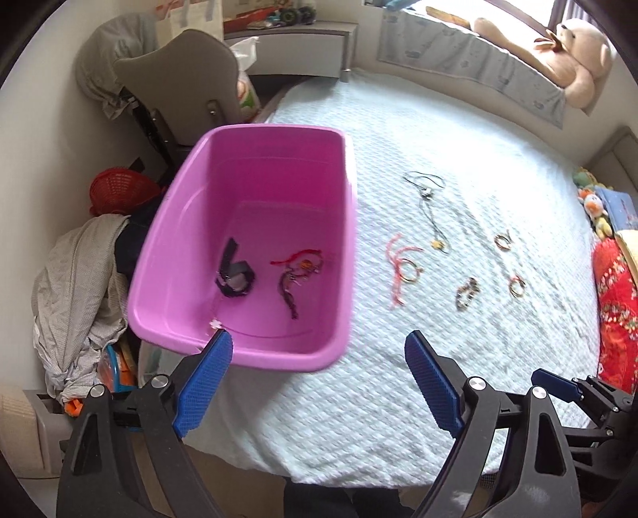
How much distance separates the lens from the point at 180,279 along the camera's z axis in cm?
31.8

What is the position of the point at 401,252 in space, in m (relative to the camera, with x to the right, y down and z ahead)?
(0.165, -0.029, 0.472)

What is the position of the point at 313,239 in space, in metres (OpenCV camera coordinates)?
(-0.012, -0.052, 0.471)

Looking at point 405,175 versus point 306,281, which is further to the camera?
point 405,175

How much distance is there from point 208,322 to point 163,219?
0.200 m

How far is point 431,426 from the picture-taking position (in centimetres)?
32.4

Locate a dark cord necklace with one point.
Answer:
[428,203]

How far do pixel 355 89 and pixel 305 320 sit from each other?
908mm

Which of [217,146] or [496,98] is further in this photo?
[496,98]

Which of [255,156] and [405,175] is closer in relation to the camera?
[255,156]

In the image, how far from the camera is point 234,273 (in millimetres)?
372

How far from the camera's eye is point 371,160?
22.98 inches

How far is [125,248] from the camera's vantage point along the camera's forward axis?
0.537 meters

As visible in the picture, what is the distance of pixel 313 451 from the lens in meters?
0.306

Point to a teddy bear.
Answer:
(573, 55)

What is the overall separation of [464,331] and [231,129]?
0.560 metres

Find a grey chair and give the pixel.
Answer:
(180, 76)

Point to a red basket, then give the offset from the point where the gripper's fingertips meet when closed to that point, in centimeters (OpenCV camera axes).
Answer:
[119,190], offset (-75.3, -32.1, 52.6)

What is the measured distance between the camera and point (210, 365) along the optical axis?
93mm

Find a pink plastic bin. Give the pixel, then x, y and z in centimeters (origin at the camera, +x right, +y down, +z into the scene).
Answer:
(180, 224), at (-20.1, -6.1, 30.9)

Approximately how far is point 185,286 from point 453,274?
498mm

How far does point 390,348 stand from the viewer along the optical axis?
1.263 ft

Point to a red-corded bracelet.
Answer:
(403, 270)
